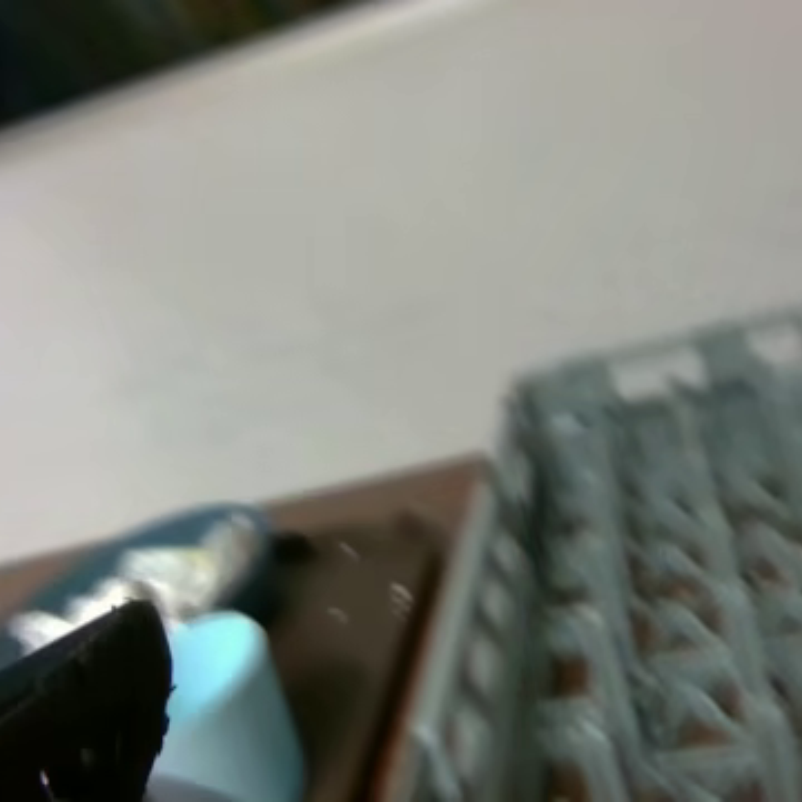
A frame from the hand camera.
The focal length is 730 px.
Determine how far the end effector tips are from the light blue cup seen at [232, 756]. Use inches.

10.9

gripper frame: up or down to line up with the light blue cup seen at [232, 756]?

down

